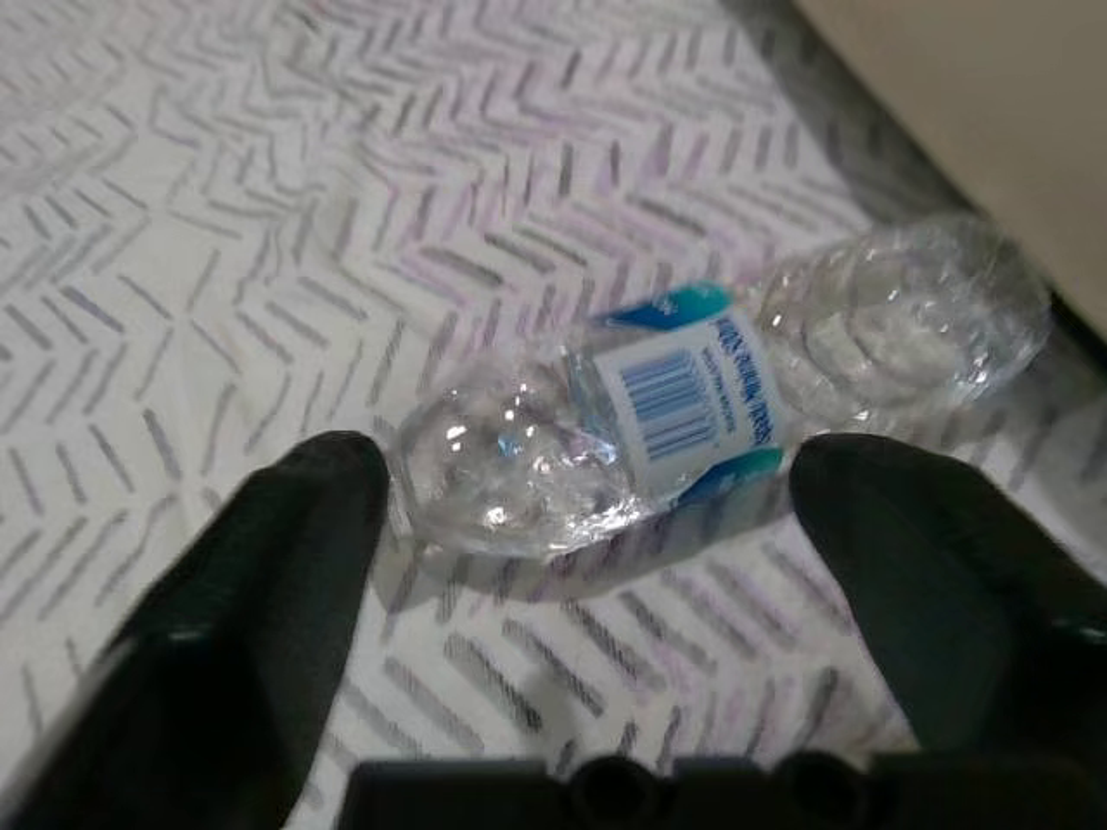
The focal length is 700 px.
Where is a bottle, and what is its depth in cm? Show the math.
Position in the image: (678, 398)
Edges: (685, 288), (752, 478)
Apparent size = √((752 - 685)² + (478 - 288)²) = 201 px
Real size ≈ 5.3 cm
Distance from the camera = focal length × real size / apparent size = 700 × 5.3 / 201 = 18.5 cm
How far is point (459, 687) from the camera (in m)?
0.192
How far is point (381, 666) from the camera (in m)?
0.194
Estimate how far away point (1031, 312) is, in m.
0.189
